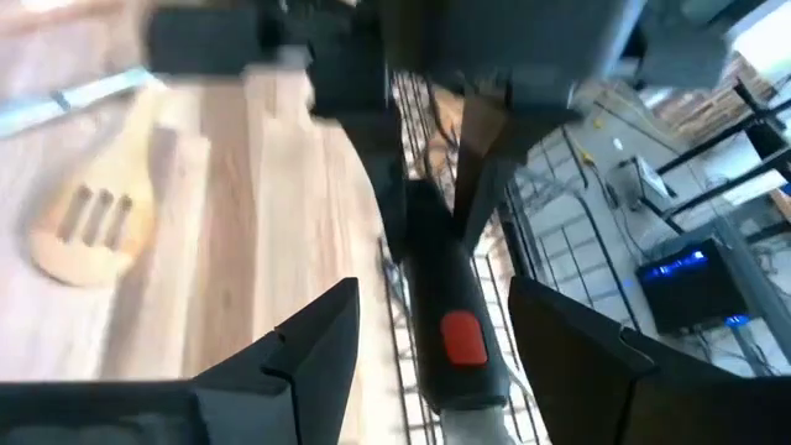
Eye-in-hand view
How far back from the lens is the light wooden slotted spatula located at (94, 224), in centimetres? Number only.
26.0
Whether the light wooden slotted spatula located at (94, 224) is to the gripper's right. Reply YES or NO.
NO
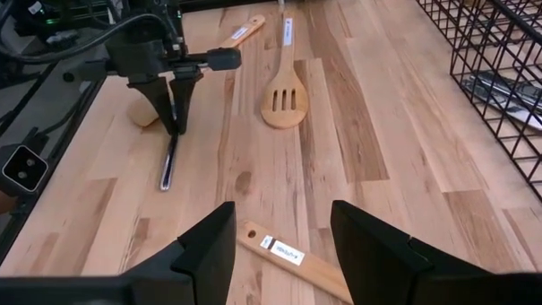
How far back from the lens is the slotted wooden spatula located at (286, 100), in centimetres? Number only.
38.1
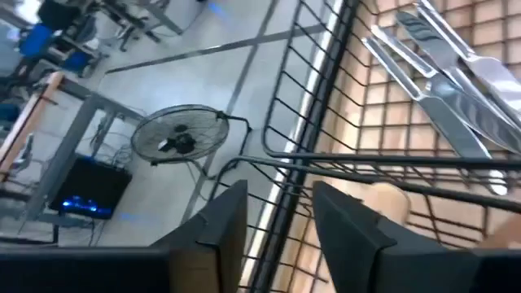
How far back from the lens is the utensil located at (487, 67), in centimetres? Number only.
23.8
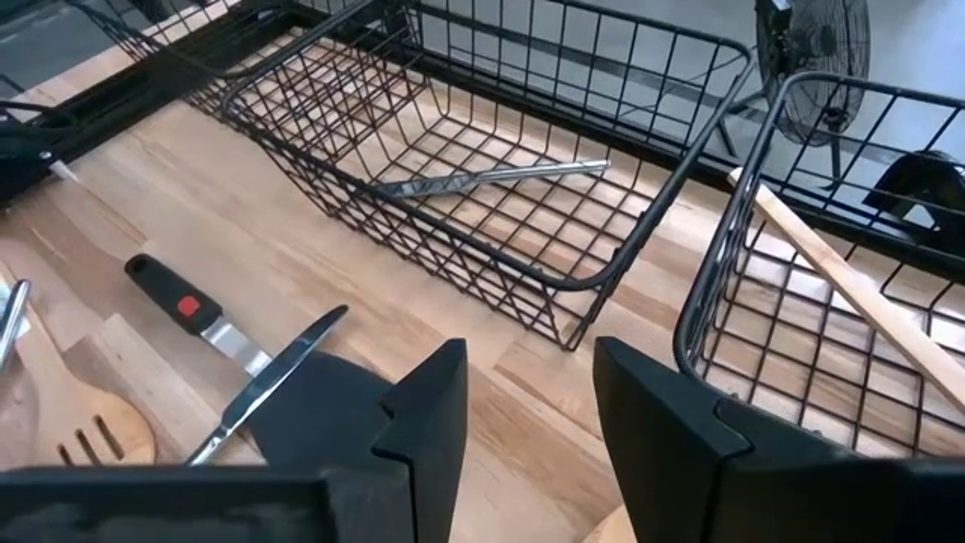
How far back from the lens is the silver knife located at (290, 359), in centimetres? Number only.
32.7
